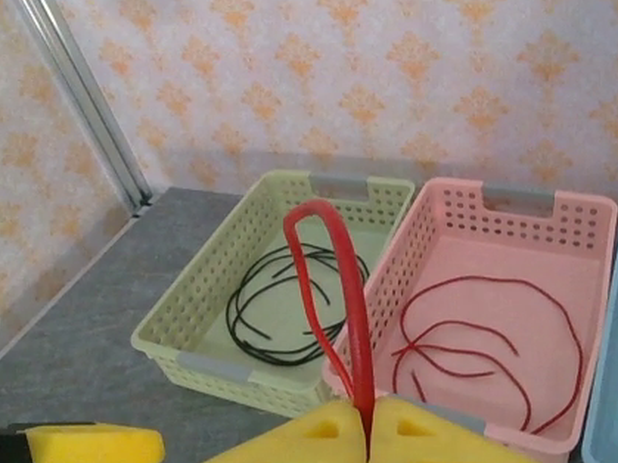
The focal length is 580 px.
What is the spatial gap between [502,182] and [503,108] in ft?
0.32

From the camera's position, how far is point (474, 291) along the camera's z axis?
622 millimetres

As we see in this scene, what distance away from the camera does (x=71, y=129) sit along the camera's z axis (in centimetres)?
87.2

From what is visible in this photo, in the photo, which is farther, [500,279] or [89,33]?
[89,33]

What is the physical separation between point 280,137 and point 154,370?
0.33m

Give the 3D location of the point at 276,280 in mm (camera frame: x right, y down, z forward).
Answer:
(-38, 60, 714)

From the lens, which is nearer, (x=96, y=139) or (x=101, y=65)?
(x=101, y=65)

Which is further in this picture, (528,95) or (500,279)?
(500,279)

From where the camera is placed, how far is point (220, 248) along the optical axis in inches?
27.09

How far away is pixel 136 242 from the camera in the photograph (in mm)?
855

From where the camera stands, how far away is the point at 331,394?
52.7 cm

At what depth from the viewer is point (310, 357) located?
60.9 centimetres

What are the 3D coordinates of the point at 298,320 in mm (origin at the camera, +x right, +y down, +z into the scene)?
(-10, 99, 655)

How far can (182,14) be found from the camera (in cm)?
71.0

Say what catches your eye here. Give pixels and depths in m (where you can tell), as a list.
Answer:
- red cable (344, 291)
- black cable (275, 360)
- green basket (196, 363): 0.540 m

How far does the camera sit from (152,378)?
0.65 meters

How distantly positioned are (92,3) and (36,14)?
0.08 metres

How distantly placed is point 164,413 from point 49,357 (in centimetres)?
19.2
